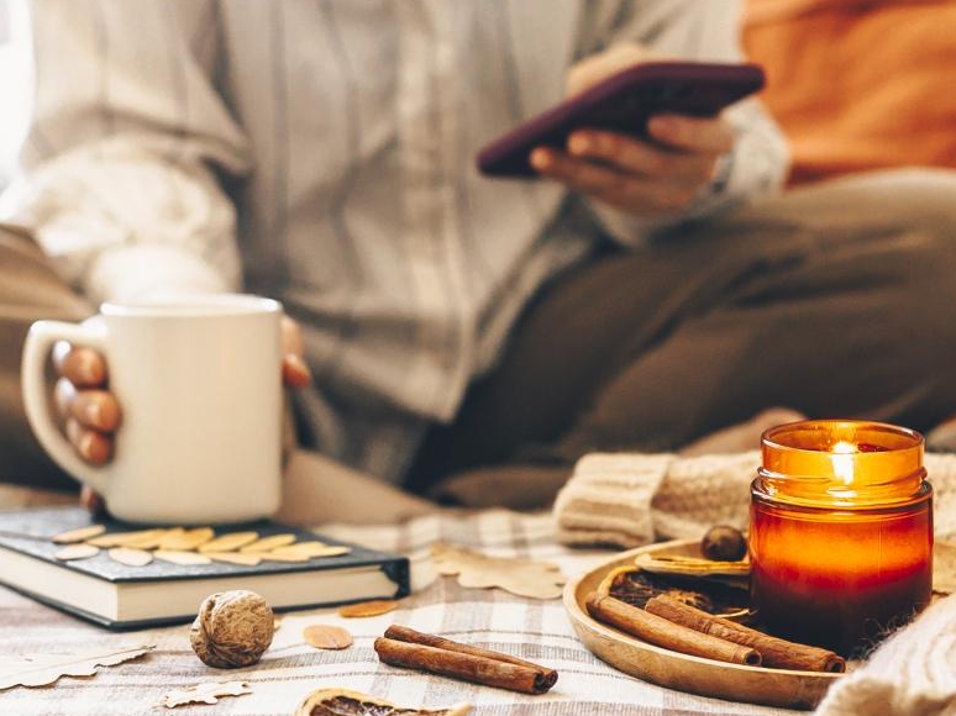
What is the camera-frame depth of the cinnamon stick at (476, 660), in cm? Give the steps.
Opposite edges: (375, 640), (552, 687)
Real size parallel to the image plane ~ 7.1 cm
Size in the image = sqrt((552 - 375)**2 + (687 - 640)**2) = 183 px
Focal length ~ 1650 px
Depth = focal length * real size / size in the image = 1650 * 7.1 / 183 = 64.0 cm
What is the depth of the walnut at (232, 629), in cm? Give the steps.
Opposite edges: (190, 629), (276, 629)
Real size parallel to the image plane ~ 3.4 cm
Size in the image = 276 - 190 = 86 px
Depth = focal length * real size / size in the image = 1650 * 3.4 / 86 = 65.2 cm
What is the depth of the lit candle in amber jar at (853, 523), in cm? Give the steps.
Opposite edges: (845, 420), (845, 655)
Real size parallel to the image plane ~ 8.7 cm
Size in the image = 655 - 420 = 235 px
Depth = focal length * real size / size in the image = 1650 * 8.7 / 235 = 61.1 cm
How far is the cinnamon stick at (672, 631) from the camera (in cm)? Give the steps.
Opposite edges: (587, 604), (757, 666)
Real size parallel to the image plane ~ 6.9 cm
Size in the image = sqrt((757 - 587)**2 + (666 - 604)**2) = 181 px
Depth = focal length * real size / size in the image = 1650 * 6.9 / 181 = 62.9 cm
